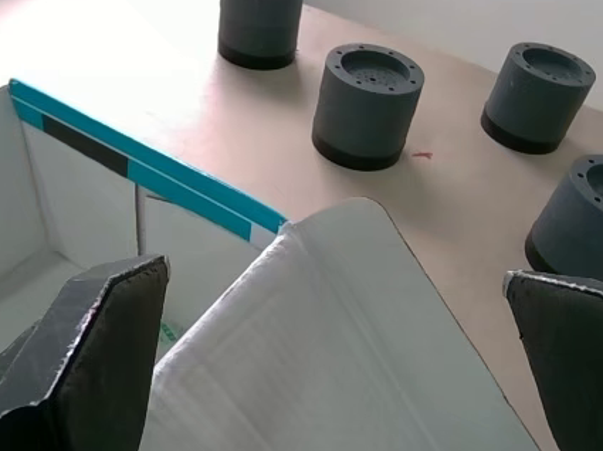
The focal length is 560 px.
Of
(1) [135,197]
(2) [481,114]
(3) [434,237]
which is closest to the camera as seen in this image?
(1) [135,197]

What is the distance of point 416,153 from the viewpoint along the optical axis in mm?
473

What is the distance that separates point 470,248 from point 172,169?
0.23m

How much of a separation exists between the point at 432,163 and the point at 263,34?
195 mm

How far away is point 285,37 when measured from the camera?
1.737 ft

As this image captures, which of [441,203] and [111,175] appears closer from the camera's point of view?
[111,175]

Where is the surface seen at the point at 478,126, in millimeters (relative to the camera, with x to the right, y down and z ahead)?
(164, -90, 521)

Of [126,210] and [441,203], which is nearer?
[126,210]

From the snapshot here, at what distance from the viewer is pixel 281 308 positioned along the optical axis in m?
0.17

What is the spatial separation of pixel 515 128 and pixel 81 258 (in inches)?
14.55

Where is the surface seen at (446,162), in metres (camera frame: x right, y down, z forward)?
(0.120, -0.052, 0.469)

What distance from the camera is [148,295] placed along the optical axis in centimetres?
8.9

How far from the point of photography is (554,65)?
48.3 centimetres

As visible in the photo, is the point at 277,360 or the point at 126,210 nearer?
the point at 277,360

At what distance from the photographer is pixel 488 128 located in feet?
1.68

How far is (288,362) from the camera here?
16.4cm

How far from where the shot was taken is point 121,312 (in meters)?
0.07

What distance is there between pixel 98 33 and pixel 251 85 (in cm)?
15.7

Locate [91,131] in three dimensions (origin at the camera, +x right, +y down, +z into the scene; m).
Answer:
(-0.096, -0.043, 0.257)

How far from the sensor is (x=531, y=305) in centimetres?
9.5

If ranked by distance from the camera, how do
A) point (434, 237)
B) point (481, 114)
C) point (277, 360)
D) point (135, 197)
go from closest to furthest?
point (277, 360) < point (135, 197) < point (434, 237) < point (481, 114)

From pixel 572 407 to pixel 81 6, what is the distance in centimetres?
59.9

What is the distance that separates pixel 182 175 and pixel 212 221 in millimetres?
23
